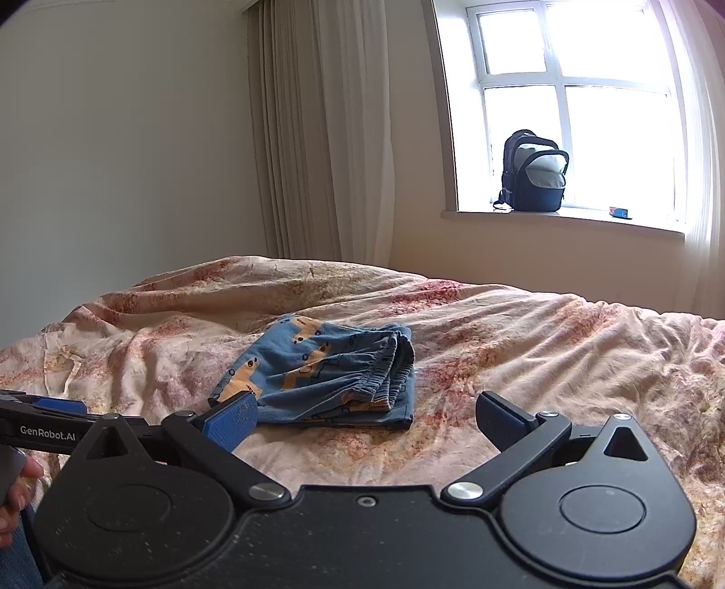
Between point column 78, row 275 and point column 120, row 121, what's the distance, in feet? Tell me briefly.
roughly 3.1 ft
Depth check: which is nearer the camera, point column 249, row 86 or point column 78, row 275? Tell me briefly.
Closer: point column 78, row 275
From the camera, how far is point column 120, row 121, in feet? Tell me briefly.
About 4.5 ft from the camera.
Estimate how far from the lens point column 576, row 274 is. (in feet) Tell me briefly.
About 4.8 ft from the camera.
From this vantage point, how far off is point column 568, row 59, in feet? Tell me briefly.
Roughly 4.9 ft from the viewpoint.
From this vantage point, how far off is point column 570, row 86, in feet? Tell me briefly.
Maybe 5.1 ft.
